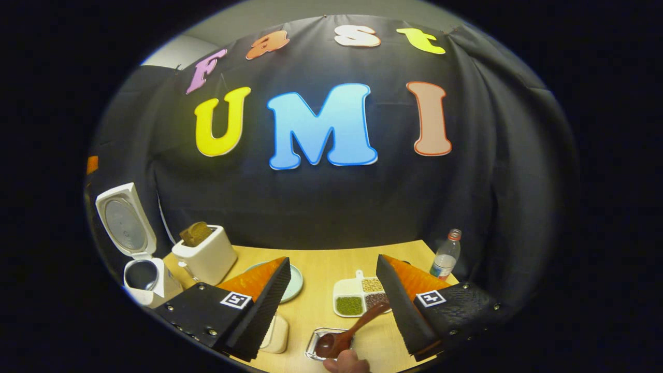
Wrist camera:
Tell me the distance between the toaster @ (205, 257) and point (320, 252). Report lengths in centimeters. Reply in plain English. From the toaster @ (205, 257) to point (320, 252) it is 39.8 centimeters.
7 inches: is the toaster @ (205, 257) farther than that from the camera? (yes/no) yes
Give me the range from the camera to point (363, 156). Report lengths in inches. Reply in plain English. From where the picture was taken, point (363, 156) is about 18.7 inches away.
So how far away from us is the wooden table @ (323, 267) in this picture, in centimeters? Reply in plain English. Relative to the camera, the wooden table @ (323, 267) sits at a depth of 48.6 centimeters.
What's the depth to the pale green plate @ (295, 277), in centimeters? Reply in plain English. The pale green plate @ (295, 277) lies at roughly 43.3 centimeters from the camera.
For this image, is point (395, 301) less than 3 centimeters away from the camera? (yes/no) no
